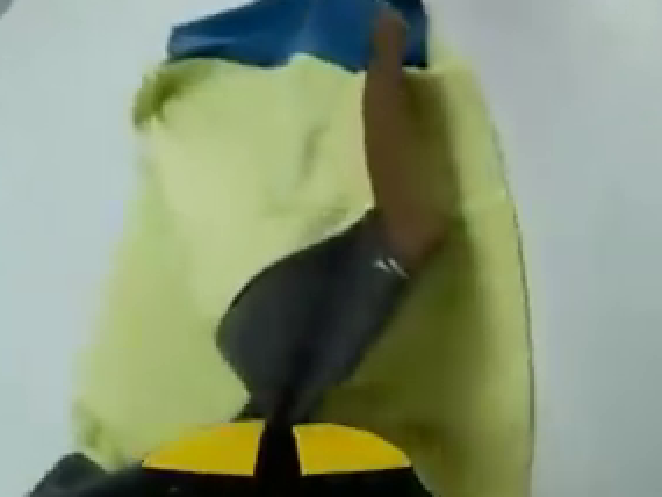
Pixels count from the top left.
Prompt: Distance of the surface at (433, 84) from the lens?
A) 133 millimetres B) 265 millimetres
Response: B

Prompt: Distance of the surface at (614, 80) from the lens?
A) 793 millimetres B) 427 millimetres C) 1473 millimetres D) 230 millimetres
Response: D

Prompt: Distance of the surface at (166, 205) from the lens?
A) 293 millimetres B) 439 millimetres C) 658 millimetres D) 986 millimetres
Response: A

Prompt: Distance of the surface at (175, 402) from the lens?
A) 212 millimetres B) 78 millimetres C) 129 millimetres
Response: A

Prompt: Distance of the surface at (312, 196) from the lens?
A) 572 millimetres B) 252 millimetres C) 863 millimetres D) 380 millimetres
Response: B

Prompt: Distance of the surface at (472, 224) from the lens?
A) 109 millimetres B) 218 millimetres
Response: B

